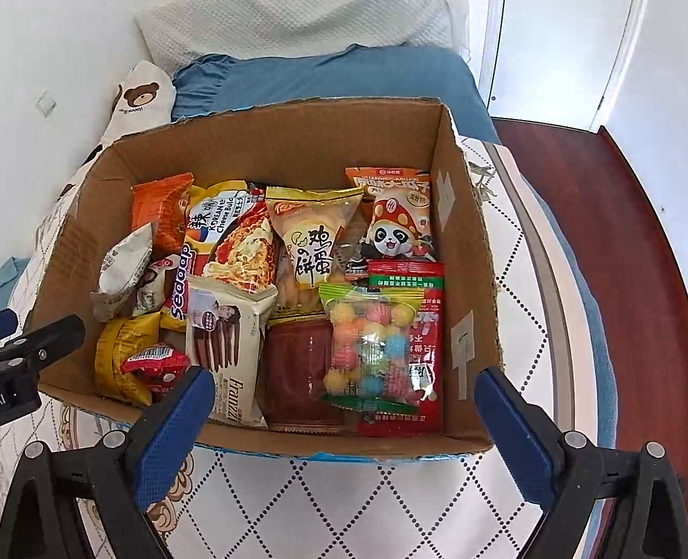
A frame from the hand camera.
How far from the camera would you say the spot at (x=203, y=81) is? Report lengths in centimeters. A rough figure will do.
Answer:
Roughly 119 centimeters
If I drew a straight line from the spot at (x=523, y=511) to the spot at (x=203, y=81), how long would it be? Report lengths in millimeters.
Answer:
Roughly 1664 millimeters
